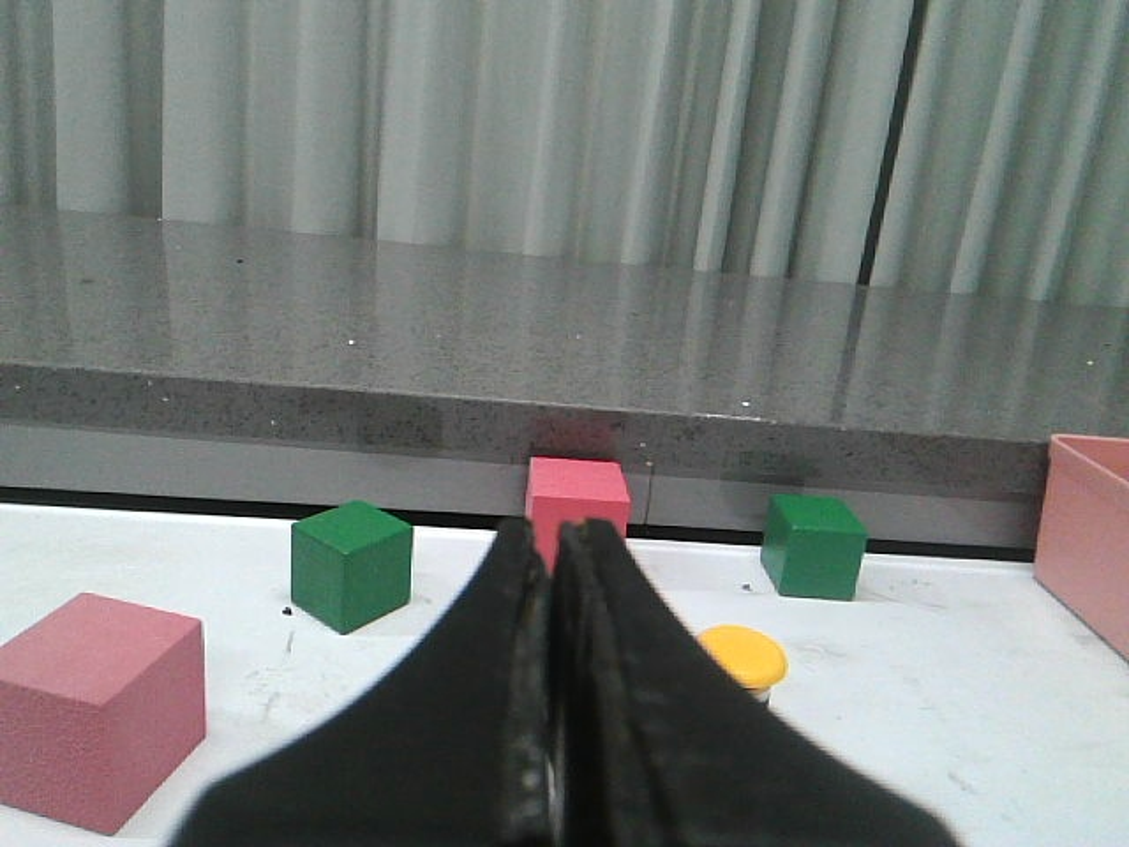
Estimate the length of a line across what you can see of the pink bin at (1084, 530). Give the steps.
True size ~ 12.0 cm
Edge pixels: (1082, 436), (1082, 618)
Size in the image = 618 - 436 = 182 px
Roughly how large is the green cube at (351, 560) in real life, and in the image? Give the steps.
True size ~ 7.2 cm
Edge pixels: (351, 502), (351, 630)
Size in the image = 630 - 502 = 128 px
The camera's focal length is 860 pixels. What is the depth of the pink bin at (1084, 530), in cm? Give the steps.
Depth = focal length * true size / size in the image = 860 * 12.0 / 182 = 56.7 cm
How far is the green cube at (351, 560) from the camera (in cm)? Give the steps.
Depth = focal length * true size / size in the image = 860 * 7.2 / 128 = 48.4 cm
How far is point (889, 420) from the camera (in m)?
0.61
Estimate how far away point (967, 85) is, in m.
1.16
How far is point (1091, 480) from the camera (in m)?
0.54
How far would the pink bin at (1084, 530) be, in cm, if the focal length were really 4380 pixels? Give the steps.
Depth = focal length * true size / size in the image = 4380 * 12.0 / 182 = 288.8 cm
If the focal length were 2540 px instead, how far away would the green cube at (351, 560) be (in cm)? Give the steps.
Depth = focal length * true size / size in the image = 2540 * 7.2 / 128 = 142.9 cm
